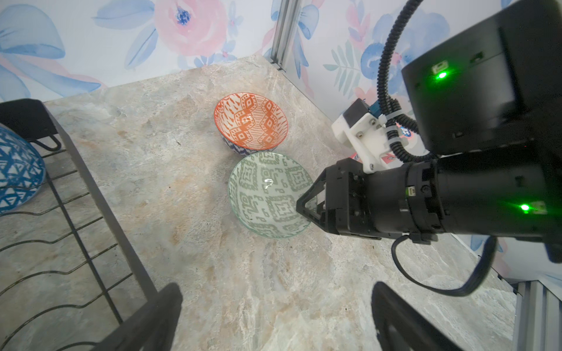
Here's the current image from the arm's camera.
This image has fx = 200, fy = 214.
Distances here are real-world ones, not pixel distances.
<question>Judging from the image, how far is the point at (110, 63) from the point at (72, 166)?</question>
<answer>18.5 cm</answer>
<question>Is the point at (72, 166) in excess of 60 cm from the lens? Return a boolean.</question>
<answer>false</answer>
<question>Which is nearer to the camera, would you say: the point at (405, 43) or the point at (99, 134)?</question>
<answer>the point at (99, 134)</answer>
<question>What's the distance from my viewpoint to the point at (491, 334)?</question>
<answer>29.2 cm</answer>
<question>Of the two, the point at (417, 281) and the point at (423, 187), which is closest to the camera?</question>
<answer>the point at (423, 187)</answer>
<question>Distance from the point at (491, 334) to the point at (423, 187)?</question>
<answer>33.1 cm</answer>
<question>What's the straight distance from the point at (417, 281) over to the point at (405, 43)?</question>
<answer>38.6 cm</answer>
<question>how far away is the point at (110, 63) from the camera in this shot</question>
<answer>33.6 cm</answer>
